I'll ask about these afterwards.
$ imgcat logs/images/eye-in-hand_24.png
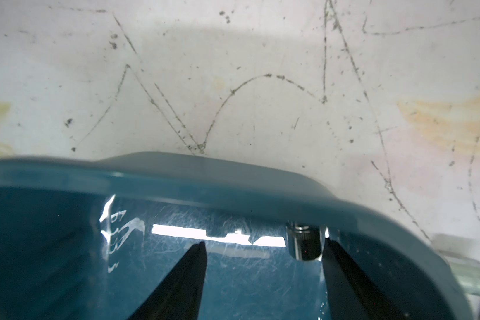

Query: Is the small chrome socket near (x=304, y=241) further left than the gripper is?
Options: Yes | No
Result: No
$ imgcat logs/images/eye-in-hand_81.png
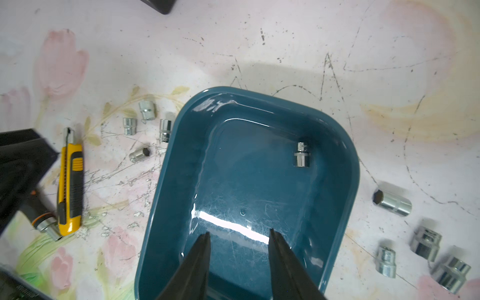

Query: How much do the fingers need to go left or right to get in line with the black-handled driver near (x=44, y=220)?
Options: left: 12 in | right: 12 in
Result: left: 12 in
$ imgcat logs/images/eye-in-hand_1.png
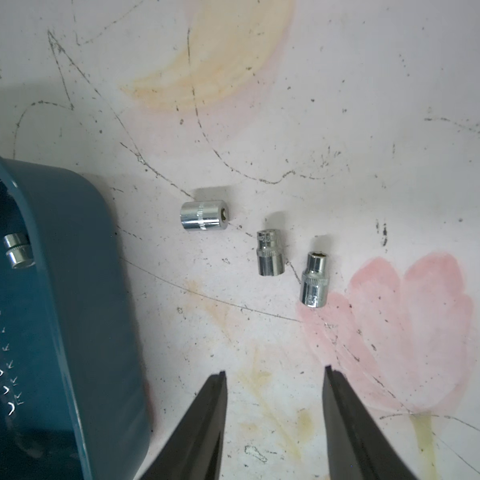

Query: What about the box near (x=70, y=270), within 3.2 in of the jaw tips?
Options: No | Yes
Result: No
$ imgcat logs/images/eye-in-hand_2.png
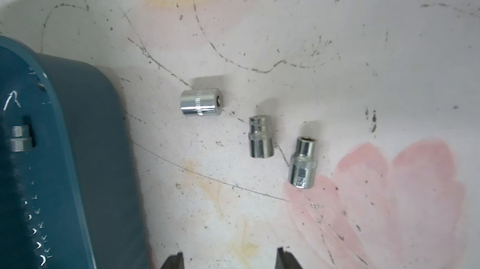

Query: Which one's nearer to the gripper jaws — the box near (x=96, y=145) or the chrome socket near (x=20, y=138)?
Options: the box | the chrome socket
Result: the box
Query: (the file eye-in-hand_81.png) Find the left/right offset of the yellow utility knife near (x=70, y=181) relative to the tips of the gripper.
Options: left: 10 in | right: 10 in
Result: left: 10 in
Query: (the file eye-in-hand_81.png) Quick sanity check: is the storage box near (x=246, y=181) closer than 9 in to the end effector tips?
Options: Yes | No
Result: Yes
